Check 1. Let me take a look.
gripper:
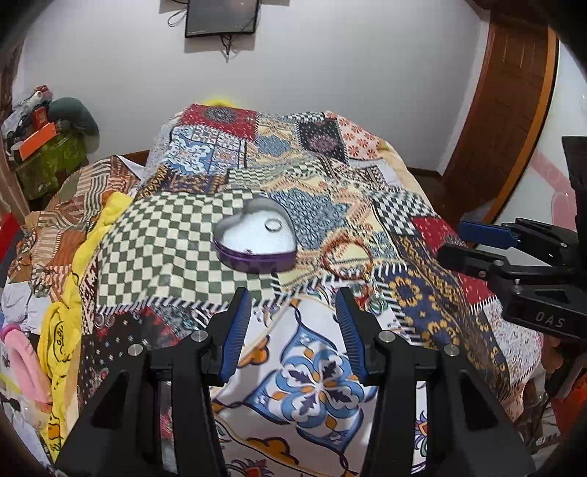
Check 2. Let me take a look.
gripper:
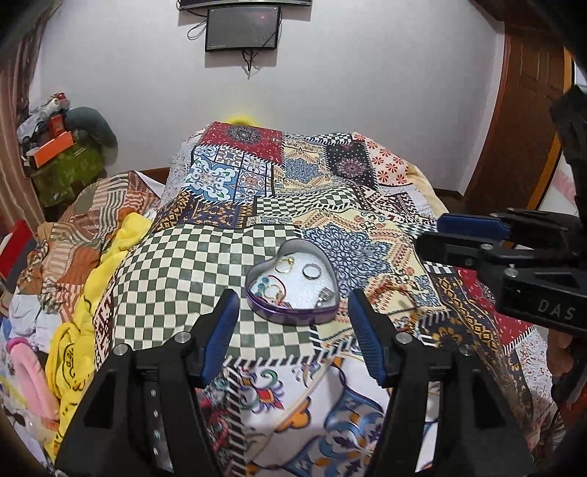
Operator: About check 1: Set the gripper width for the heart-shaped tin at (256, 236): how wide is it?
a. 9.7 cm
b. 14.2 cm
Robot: a.
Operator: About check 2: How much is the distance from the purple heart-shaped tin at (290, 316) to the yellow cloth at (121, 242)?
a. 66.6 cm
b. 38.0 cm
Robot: b.
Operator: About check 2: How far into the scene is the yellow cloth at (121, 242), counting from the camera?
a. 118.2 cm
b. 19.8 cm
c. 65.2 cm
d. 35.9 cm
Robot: d.
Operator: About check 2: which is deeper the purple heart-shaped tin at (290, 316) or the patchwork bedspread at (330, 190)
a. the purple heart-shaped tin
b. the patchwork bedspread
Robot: b.
